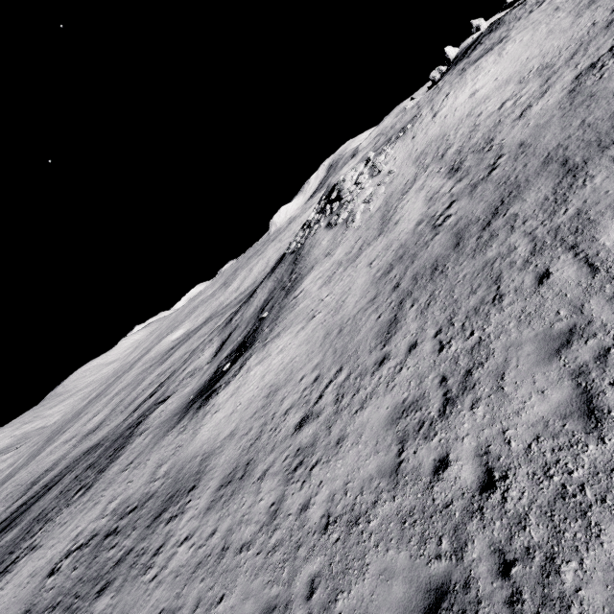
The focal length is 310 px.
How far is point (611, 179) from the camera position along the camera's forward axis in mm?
9094

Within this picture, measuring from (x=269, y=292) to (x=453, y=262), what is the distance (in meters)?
23.6

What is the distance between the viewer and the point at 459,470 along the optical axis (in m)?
6.49

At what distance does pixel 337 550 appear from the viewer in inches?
277

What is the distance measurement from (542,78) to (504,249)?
45.9 feet

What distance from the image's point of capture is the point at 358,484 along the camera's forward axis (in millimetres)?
7961

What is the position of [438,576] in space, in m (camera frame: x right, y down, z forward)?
(2.32, 4.74, 5.41)

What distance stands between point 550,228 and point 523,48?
69.6 feet

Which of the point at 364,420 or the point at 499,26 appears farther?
the point at 499,26

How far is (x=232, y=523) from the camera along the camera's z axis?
10.1m

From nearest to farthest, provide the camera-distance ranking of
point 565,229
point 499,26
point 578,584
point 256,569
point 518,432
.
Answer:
point 578,584 < point 518,432 < point 256,569 < point 565,229 < point 499,26

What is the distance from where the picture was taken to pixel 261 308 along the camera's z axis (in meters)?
30.8

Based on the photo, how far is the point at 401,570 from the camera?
5855 millimetres

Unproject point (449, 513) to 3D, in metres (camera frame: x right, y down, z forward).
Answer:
(2.80, 4.07, 6.04)

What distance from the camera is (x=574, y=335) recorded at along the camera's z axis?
682cm

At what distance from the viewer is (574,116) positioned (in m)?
12.6

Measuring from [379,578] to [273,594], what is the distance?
2924mm

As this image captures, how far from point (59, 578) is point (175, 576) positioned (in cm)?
1009

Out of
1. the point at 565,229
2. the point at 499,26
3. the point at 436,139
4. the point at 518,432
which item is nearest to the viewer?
the point at 518,432

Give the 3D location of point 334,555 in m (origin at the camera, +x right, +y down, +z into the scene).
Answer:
(0.62, 5.66, 6.98)

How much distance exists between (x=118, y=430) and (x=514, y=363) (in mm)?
49478

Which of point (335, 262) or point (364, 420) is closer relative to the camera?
point (364, 420)

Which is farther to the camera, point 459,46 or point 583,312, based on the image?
point 459,46
